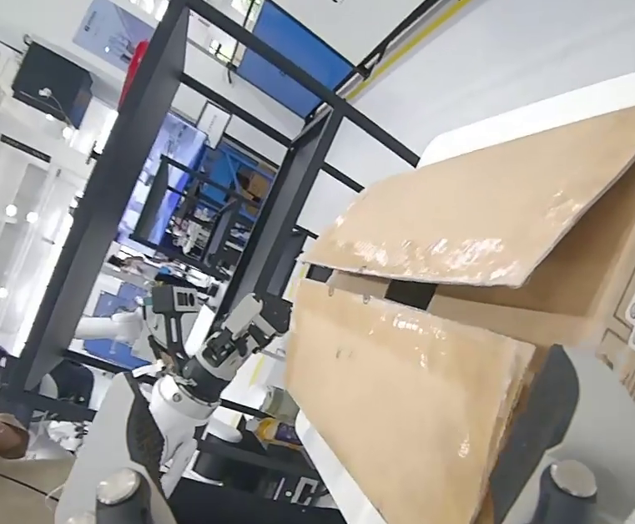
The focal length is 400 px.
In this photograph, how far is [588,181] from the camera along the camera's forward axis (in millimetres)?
162

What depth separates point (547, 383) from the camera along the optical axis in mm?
89

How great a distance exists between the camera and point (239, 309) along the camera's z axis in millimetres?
447

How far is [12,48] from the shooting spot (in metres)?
3.228

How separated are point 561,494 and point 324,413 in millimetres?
271

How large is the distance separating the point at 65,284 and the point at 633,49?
1.683 m

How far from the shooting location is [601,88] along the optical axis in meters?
0.424

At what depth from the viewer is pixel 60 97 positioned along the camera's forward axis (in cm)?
320.9

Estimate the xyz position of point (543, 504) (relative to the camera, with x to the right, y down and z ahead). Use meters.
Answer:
(0.039, 0.042, 0.061)

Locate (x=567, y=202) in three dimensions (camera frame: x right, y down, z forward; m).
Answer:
(0.104, -0.025, 0.164)

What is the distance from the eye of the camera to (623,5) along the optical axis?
1.386 meters

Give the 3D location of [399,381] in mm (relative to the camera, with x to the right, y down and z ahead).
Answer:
(46, 72, 226)

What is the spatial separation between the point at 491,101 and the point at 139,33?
2.651 m

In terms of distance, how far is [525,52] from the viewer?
5.935 ft

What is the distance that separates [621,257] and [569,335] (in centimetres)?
3.6

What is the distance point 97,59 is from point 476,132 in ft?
11.194

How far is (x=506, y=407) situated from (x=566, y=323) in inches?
1.75

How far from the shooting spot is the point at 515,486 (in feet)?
0.248
